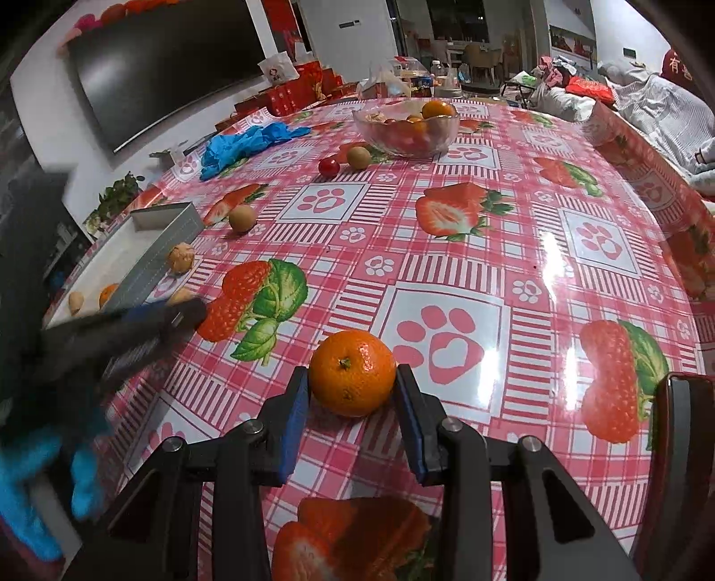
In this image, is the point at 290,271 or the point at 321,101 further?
the point at 321,101

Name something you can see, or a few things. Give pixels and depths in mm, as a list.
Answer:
- cherry tomato [330,166]: 263 mm
- brown fruit [359,157]: 259 mm
- orange [352,358]: 106 mm

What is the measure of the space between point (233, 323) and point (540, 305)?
19.5cm

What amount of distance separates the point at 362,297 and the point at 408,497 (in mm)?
113

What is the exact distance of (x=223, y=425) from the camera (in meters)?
0.130

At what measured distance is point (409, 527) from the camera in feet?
0.276

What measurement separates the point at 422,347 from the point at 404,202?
0.137 m

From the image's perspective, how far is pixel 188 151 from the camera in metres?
1.529

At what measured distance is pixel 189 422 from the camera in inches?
5.31

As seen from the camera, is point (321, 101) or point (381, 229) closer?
point (381, 229)

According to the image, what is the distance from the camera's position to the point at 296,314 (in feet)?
0.549

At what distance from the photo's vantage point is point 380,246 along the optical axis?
190 mm

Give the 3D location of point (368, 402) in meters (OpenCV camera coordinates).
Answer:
(0.007, 0.038, 0.104)

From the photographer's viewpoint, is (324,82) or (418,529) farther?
(324,82)

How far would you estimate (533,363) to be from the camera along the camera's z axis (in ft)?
0.379

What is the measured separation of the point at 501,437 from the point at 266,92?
7.299 feet

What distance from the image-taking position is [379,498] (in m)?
0.096

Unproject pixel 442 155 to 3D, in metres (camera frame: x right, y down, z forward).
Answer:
(0.106, -0.171, 0.268)
